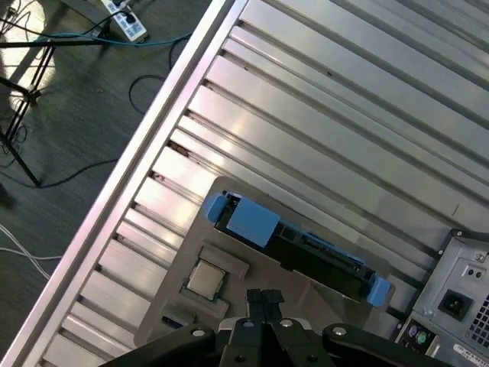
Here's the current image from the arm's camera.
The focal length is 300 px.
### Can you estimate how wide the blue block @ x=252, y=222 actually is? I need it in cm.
2.6 centimetres.

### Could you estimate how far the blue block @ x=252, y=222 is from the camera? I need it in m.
0.180 metres.

